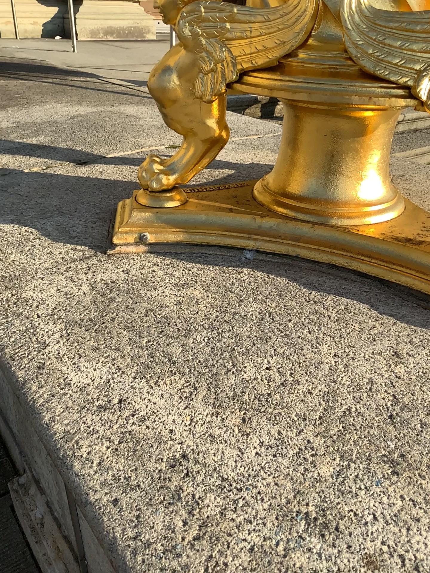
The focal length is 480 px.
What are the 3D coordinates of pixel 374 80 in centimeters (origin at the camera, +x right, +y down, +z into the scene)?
(24, -30, 72)

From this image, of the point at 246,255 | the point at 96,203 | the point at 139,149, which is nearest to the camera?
the point at 246,255

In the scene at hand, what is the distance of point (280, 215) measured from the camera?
94 centimetres

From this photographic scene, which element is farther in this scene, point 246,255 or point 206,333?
point 246,255

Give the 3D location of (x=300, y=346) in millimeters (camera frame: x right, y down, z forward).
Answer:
(124, 96, 688)

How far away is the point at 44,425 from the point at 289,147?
2.26ft

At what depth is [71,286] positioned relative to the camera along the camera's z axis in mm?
822

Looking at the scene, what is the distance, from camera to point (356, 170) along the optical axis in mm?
905

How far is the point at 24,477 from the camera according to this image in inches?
66.1

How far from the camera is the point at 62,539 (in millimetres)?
1409

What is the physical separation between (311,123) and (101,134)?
1.06 metres

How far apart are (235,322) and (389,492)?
33 centimetres

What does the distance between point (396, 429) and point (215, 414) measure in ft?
0.70

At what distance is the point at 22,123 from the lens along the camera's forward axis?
1.87m

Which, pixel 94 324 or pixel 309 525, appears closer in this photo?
pixel 309 525

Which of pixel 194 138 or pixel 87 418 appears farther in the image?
pixel 194 138

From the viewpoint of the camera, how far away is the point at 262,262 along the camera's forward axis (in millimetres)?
905

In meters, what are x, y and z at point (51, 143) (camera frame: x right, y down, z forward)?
(-0.56, -0.47, 1.63)

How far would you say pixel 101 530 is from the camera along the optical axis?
37.2 inches

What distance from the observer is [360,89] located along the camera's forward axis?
703mm

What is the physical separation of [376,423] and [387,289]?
323 millimetres

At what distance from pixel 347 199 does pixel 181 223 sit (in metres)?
0.33

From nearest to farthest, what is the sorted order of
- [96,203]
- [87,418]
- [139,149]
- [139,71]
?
[87,418] → [96,203] → [139,149] → [139,71]
